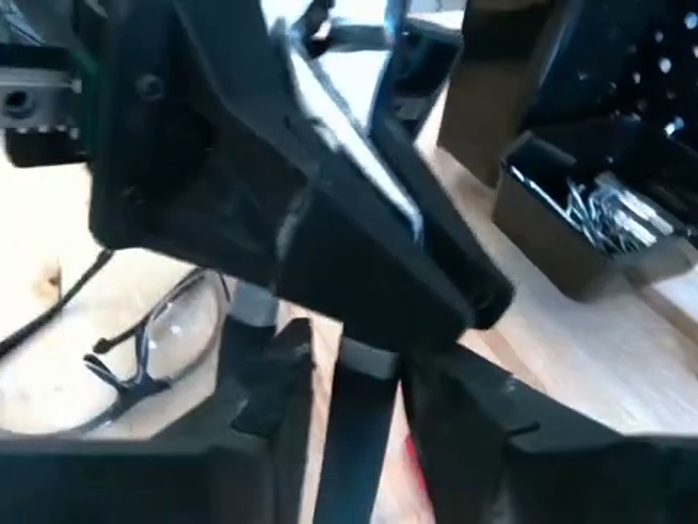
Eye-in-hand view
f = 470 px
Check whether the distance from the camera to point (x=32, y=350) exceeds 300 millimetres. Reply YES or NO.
NO.
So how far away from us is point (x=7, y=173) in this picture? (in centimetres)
Depth: 34 centimetres.
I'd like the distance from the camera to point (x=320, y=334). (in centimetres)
Looks like 26 centimetres.
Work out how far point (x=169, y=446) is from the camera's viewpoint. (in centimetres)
Its depth is about 3 centimetres.
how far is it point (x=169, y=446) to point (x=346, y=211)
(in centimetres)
My estimate is 5 centimetres.
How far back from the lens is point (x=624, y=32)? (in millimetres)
Roughly 279 millimetres.
